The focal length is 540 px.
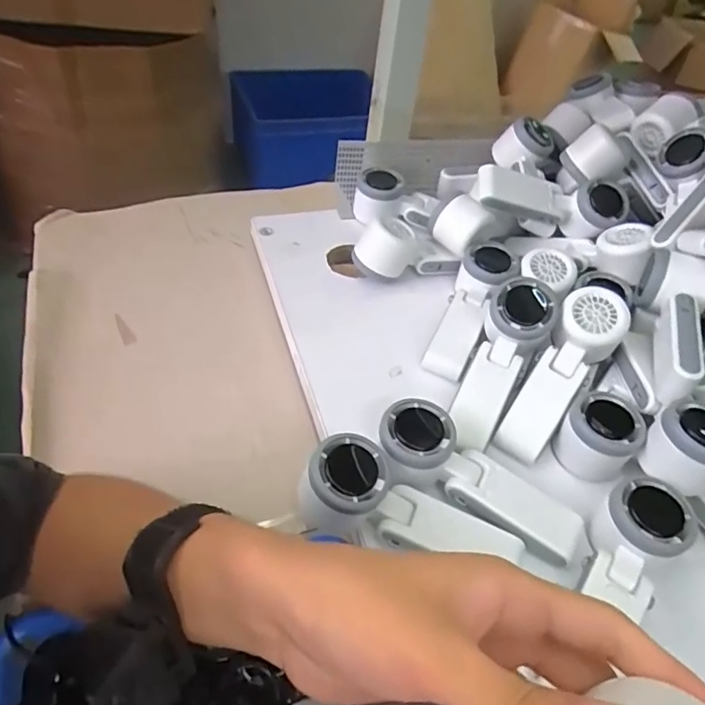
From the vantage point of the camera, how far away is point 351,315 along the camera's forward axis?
58.0 cm

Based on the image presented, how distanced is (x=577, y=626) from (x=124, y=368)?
1.857 ft

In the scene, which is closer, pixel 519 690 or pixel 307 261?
pixel 519 690

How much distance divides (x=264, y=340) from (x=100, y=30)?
1187 millimetres

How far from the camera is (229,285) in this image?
2.197 ft

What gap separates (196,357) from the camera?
64.6 centimetres

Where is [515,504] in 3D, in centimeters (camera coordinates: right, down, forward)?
(12.2, 11.4, 40.4)

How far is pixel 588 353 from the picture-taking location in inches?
18.89

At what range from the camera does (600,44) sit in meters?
2.213

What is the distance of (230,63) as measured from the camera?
1706mm

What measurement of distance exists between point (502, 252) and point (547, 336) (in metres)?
0.132

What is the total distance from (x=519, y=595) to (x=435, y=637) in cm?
4.3

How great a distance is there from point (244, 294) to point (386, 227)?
0.667ft

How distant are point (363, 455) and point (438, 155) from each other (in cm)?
47.3

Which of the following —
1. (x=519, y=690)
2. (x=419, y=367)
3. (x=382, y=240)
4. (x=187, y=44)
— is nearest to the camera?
(x=519, y=690)

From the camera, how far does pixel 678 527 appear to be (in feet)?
1.243

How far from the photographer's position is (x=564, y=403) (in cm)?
46.1

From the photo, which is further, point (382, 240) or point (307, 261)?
point (307, 261)

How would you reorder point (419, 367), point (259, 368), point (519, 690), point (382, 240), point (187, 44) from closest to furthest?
point (519, 690) < point (419, 367) < point (382, 240) < point (259, 368) < point (187, 44)

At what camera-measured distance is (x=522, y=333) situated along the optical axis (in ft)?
1.565

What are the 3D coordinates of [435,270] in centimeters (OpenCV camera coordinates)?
(9.5, -9.4, 61.9)

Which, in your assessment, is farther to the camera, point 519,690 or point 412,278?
point 412,278

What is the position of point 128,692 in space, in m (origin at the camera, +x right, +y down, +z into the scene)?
(-0.092, 0.139, 0.220)
